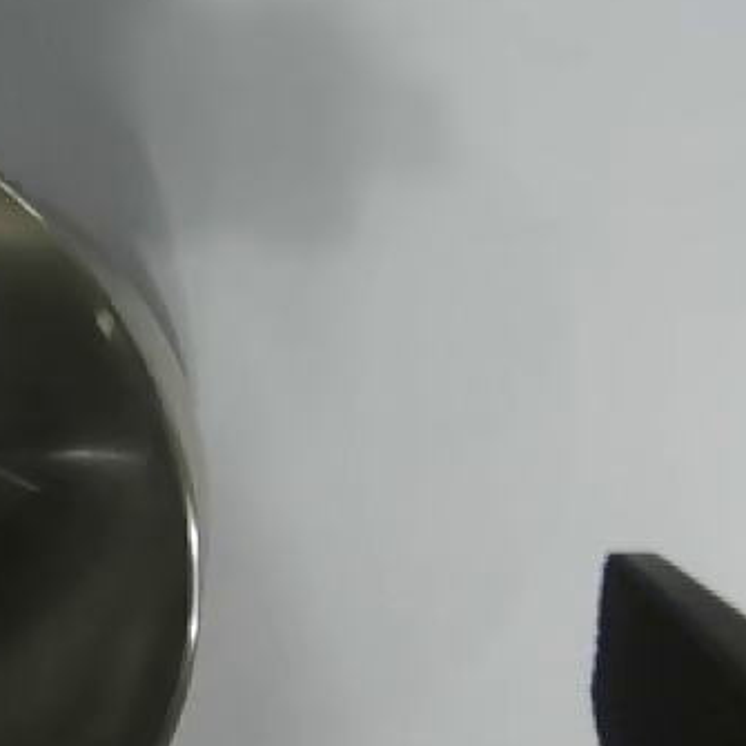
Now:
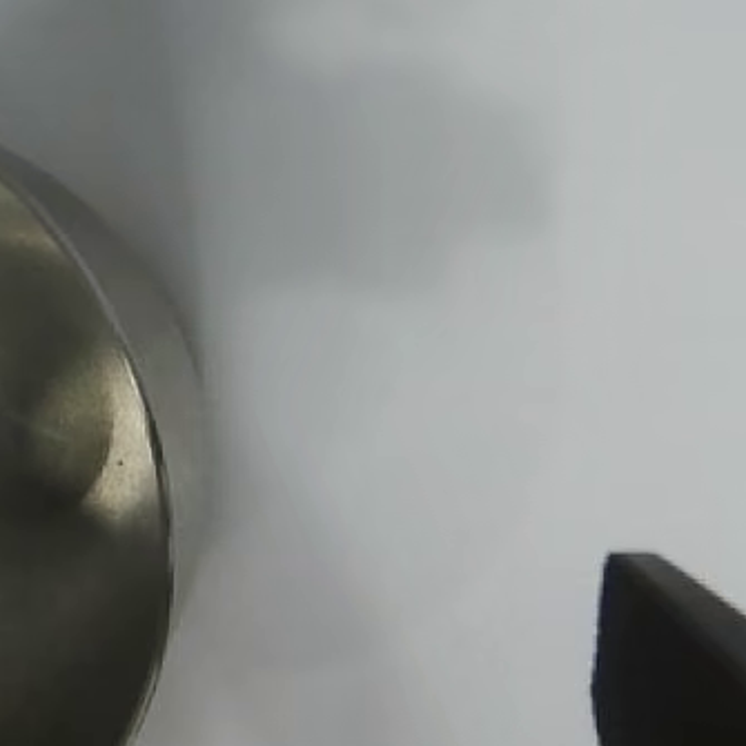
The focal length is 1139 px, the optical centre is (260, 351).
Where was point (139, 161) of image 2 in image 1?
[160, 210]
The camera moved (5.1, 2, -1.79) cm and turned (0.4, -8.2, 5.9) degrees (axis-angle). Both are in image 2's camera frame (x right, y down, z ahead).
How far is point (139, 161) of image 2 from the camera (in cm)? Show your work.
Same point in image 1: (160, 210)
Lens distortion: small
Corrected for the turn = (160, 210) rotated by (-0.4, 8.2, -5.9) degrees = (310, 221)
Parallax in x = 310 - 139 = 171 px
Pixels from centre = 310 - 260 = 50 px
Depth = (focal length * move right - pixels from centre * move ahead) / parallax = (1139 * 5.1 - 50 * (-1.79)) / 171 = (5808.9 - (-89.5)) / 171 = 5898.4 / 171 = 34.5 cm
